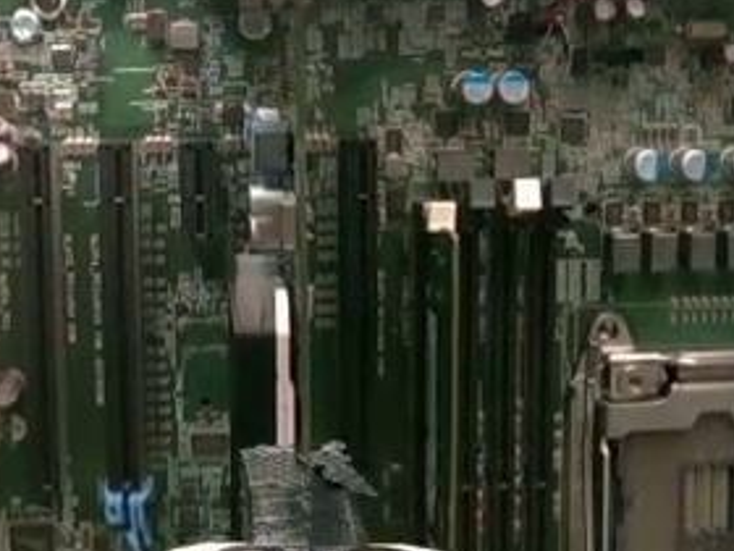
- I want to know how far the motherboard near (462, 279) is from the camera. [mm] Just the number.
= 271
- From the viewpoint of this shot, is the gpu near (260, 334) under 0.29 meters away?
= Yes.
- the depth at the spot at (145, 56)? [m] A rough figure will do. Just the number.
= 0.26
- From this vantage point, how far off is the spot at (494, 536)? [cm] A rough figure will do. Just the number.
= 29
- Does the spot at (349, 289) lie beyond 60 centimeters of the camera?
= No.
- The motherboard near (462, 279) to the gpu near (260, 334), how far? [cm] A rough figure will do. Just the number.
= 8
